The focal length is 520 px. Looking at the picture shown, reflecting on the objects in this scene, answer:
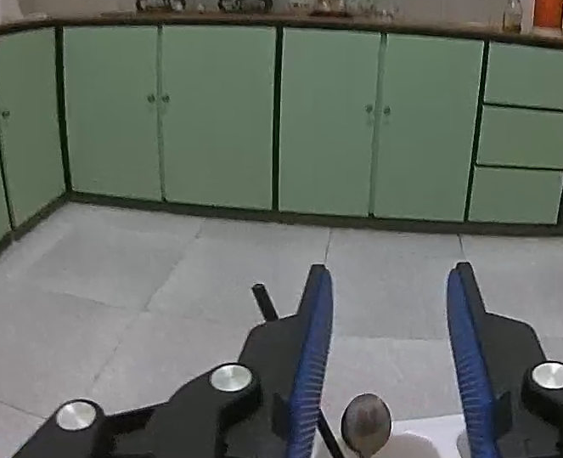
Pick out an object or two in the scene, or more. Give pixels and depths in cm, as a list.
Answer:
- metal spoon (366, 425): 28.1 cm

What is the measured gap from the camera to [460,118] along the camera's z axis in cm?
174.0

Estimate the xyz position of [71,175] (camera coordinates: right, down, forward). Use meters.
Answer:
(-0.921, -0.198, 2.135)

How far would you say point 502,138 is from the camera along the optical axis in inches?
68.50

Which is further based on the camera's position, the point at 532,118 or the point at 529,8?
the point at 529,8

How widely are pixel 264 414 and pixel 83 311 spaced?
151.2 cm

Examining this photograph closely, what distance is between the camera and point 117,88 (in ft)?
6.339

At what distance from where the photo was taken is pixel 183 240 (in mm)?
1905

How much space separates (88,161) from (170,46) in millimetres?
618

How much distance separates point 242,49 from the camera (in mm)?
1784

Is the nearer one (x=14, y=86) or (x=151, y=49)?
(x=14, y=86)

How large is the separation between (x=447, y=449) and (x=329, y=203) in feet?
5.663

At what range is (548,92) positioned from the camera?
163.5 centimetres

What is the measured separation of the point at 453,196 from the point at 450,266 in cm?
30.2

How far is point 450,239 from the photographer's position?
190.8 cm

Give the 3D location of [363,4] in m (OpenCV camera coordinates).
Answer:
(0.282, -0.809, 1.745)

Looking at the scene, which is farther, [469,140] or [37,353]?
[469,140]

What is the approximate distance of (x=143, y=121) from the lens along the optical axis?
6.464 ft
